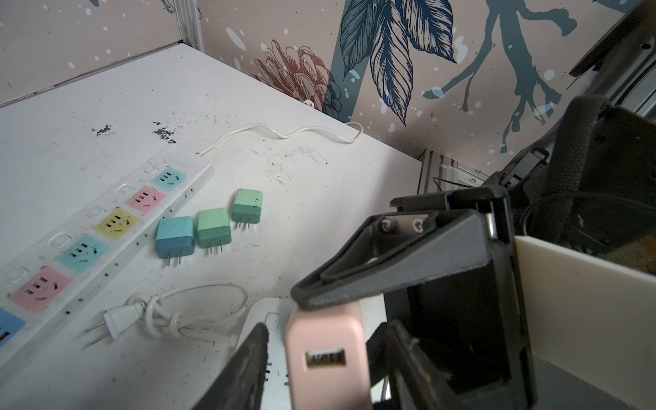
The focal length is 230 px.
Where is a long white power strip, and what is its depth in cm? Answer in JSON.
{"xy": [106, 227], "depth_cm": 28.3}
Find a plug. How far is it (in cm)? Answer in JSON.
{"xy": [326, 358], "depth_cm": 7.0}
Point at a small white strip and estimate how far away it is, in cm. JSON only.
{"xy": [264, 312], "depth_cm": 27.1}
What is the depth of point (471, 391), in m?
0.091
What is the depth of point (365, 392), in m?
0.067
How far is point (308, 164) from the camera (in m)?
0.474
